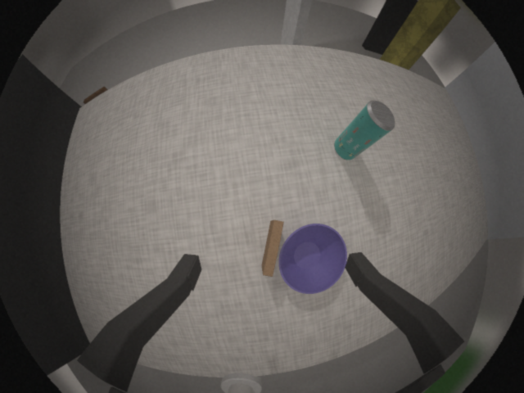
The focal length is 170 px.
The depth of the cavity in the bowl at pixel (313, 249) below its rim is 4.2 cm.
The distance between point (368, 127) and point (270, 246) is 21.7 cm.
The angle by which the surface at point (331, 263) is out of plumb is 37°.
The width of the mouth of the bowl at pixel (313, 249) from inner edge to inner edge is 10.5 cm.
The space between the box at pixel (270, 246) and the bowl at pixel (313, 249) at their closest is 0.5 cm.
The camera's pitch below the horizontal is 81°.
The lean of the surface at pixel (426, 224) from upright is 90°.
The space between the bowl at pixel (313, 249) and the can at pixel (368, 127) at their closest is 14.0 cm.
